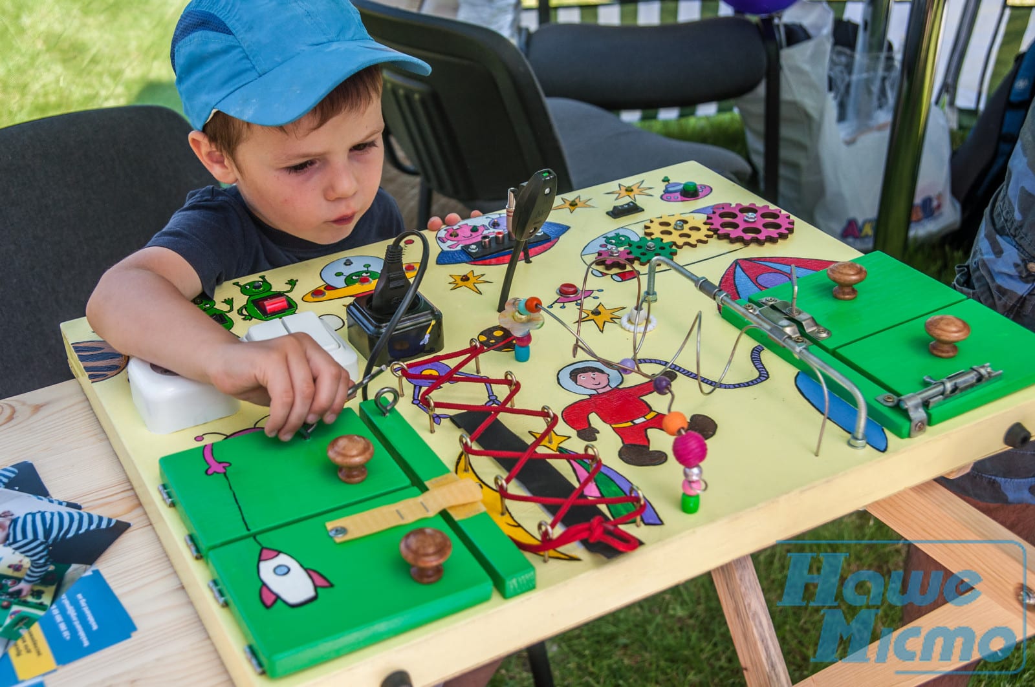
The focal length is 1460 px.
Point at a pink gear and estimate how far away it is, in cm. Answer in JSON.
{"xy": [750, 222], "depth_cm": 140.8}
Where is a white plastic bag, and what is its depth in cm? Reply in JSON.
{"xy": [869, 178], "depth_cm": 255.2}
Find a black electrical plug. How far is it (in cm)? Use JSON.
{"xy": [533, 204], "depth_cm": 126.8}
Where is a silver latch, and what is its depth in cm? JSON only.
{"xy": [936, 394], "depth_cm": 110.8}
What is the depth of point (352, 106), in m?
1.298
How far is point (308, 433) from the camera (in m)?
1.096
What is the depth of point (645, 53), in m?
2.536
